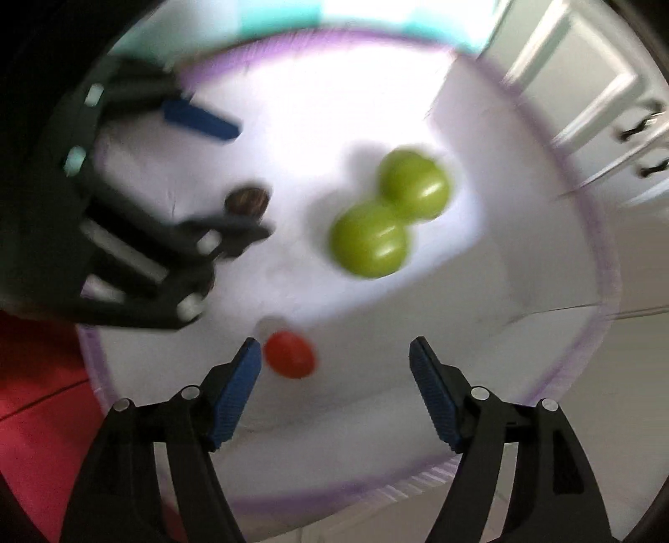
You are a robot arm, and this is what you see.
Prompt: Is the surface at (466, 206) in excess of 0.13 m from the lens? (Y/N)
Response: Y

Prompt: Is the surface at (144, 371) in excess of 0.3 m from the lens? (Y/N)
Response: N

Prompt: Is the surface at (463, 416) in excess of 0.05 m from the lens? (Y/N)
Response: Y

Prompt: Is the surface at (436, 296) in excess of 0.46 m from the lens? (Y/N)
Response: N

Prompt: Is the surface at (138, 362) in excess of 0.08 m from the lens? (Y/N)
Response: Y

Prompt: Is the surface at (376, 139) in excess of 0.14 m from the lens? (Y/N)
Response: Y

